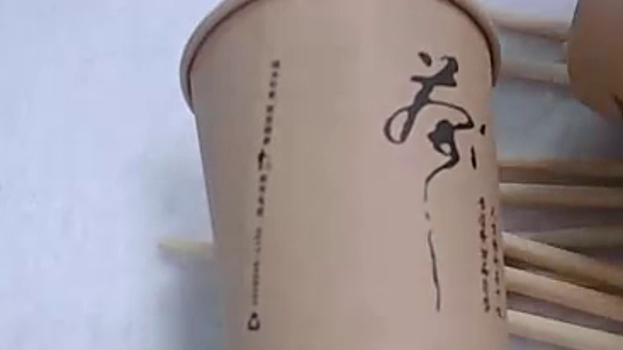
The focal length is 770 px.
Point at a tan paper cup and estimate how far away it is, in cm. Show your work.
Position in the image: (338, 79)
Opposite edges: (213, 210), (496, 198)
Size in pixels = √((496 − 213)² + (210 − 198)²) = 283 px
Real size ≈ 5.0 cm
Depth = focal length × real size / size in pixels = 770 × 5.0 / 283 = 13.6 cm
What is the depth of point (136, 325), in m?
0.195
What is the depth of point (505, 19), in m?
0.204
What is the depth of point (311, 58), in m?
0.132
